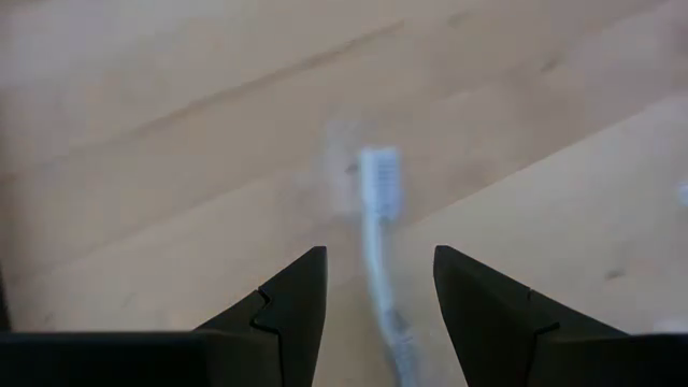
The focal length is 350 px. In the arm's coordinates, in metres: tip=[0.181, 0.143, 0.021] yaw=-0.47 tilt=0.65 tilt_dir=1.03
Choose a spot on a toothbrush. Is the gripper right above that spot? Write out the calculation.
Toothbrush: at (378, 230)
Where the gripper would land: (366, 269)
Offset right in the image ≈ 0.006 m
Offset up in the image ≈ 0.017 m
Image right, in the arm's axes = (cos(yaw), sin(yaw)) = (cos(-0.47), sin(-0.47)) = (0.892, -0.453)
Image up, in the arm's axes = (-sin(yaw), cos(yaw)) = (0.453, 0.892)
Move = offset right · image right + offset up · image up = 0.006 · (0.892, -0.453) + 0.017 · (0.453, 0.892) = (0.013, 0.012) m
New position = tip + move = (0.181, 0.143) + (0.013, 0.012) = (0.194, 0.155) m
Distance to move = √(0.013² + 0.012²) = 0.018 m
Lined up (within 0.02 m)? 0.018 < 0.02, so yes
